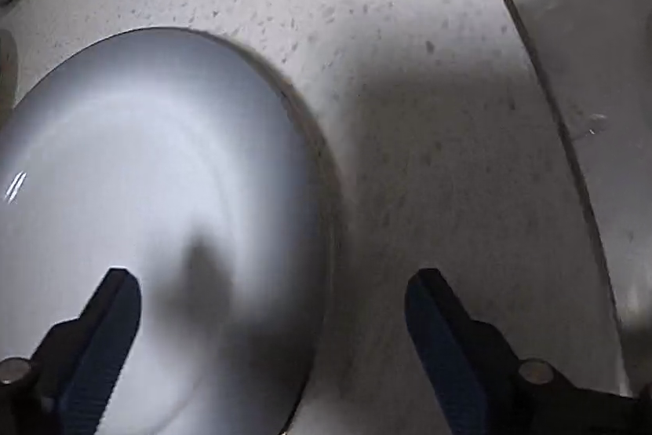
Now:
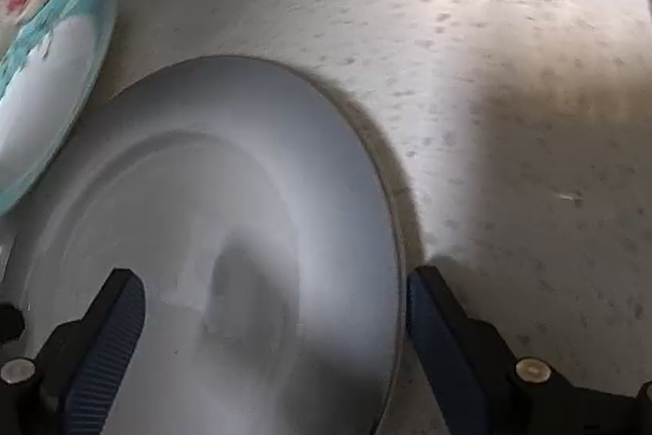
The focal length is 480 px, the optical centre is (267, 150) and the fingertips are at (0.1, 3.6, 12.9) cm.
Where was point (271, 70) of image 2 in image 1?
[158, 33]
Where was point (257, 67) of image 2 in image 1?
[145, 35]
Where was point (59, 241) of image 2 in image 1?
out of view
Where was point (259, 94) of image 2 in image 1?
[153, 56]
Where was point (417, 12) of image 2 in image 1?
out of view
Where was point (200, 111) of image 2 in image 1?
[103, 87]
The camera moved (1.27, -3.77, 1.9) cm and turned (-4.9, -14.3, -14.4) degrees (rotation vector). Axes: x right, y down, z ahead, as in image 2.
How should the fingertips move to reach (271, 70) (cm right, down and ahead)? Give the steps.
In image 1: (158, 33)
Lens distortion: small
Corrected for the turn = (158, 33) rotated by (4.9, 14.3, 14.4) degrees = (315, -18)
Disparity in y = -18 - 70 = -88 px
Pixels from centre = -18 - 150 = -168 px
Depth = (focal length × move down - pixels from centre × move ahead) / disparity = (480 × (-3.77) - (-168) × 1.9) / (-88) = (-1809.6 - (-319.2)) / (-88) = -1490.4 / (-88) = 16.9 cm
Right of the camera = (x - centre x) × depth / focal length = (271 - 267) × 16.9 / 480 = 0.1 cm
Down from the camera = (y - centre y) × depth / focal length = (70 - 150) × 16.9 / 480 = -2.8 cm
Offset = (right, down, depth) - fingertips = (0.1, -2.8, 16.9) - (0.1, 3.6, 12.9) = (0.0, -6.4, 4.0) cm
If I closed now, would that point be between the fingertips? no
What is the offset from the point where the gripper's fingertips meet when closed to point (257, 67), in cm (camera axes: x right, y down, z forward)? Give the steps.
In image 1: (145, 35)
Lens distortion: too large to triangulate
Estimated depth ≈ 17.4 cm
Right of the camera = (x - centre x) × depth / focal length = (257 - 267) × 17.4 / 480 = -0.4 cm
Down from the camera = (y - centre y) × depth / focal length = (67 - 150) × 17.4 / 480 = -3.0 cm
Offset = (right, down, depth) - fingertips = (-0.4, -3.0, 17.4) - (0.1, 3.6, 12.9) = (-0.5, -6.6, 4.5) cm
If I closed now, would that point be between the fingertips? no
